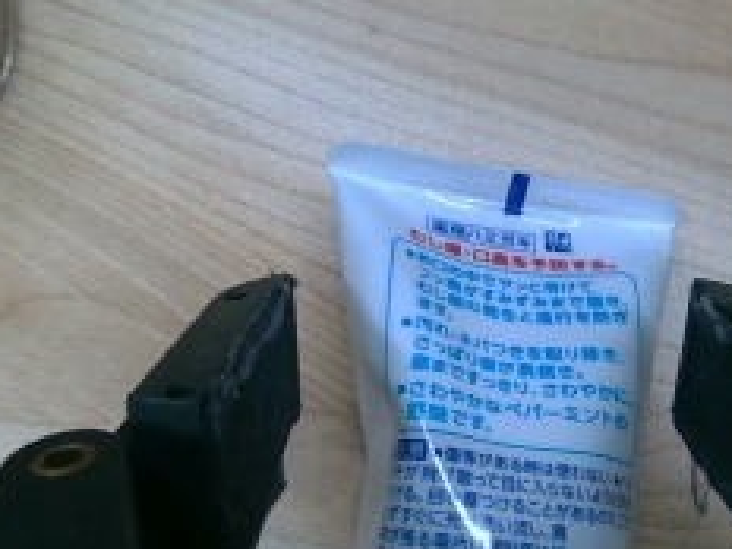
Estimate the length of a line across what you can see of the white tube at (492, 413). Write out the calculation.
Real size ≈ 4.2 cm
Opposite edges: (361, 413), (638, 413)
Size in pixels = 638 - 361 = 277 px
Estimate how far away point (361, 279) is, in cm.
10.7
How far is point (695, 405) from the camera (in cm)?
9.3
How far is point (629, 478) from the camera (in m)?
0.10
